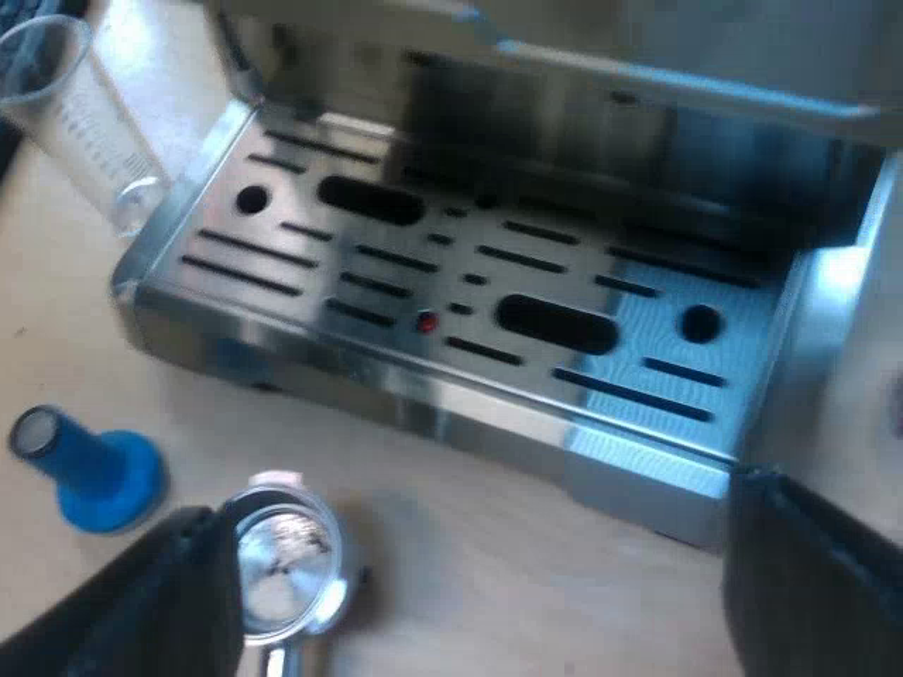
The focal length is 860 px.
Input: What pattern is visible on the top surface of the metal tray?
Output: The surface has a pattern of dark cut-out slots and holes.
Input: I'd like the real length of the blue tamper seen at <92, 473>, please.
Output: 7.6 cm.
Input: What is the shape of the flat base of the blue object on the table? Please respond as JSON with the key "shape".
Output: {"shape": "round"}
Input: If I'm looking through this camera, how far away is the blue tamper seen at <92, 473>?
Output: 38.8 cm.
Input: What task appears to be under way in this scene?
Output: The task appears to be preparing espresso coffee.
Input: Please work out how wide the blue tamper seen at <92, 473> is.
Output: 4.6 cm.
